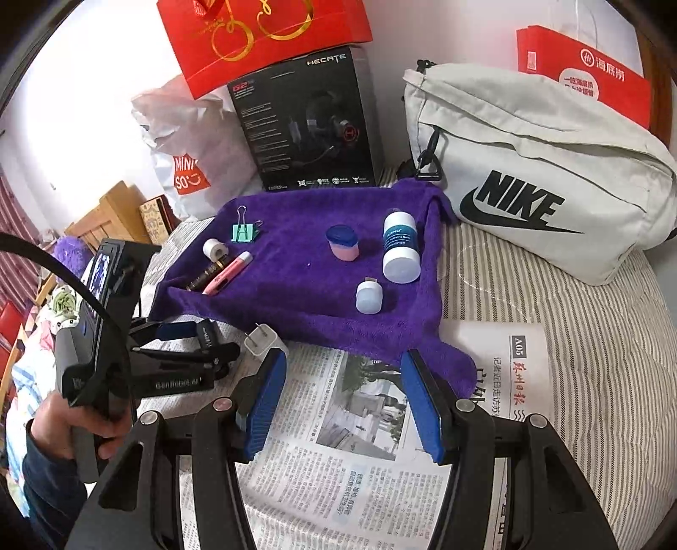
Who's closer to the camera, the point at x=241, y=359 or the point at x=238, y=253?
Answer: the point at x=241, y=359
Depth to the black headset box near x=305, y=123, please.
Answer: 33.3 cm
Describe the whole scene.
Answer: A purple towel lies on a striped cover, partly over a printed newspaper, with small items such as bottles, a green binder clip and a pink pen-like item on it. Behind it are a black headset box, shopping bags and a whitish Nike bag. A hand on the left holds a black gripper device, and another open gripper with blue pads reaches in from the bottom.
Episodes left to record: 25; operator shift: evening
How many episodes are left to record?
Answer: There are 25 episodes left to record.
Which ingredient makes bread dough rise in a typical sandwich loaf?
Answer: Yeast
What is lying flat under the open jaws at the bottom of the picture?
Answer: A newspaper
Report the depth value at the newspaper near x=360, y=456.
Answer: 15.8 cm
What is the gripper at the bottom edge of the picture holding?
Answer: Nothing, its jaws are open
